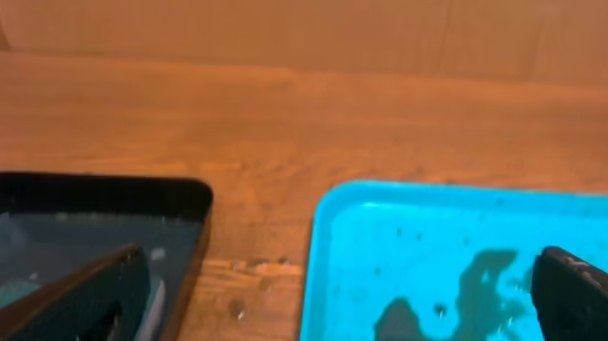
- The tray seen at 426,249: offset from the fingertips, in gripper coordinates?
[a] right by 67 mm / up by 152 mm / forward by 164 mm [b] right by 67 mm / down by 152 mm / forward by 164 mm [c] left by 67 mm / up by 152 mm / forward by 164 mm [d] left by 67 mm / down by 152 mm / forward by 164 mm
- b
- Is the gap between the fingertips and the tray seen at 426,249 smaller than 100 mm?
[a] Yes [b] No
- b
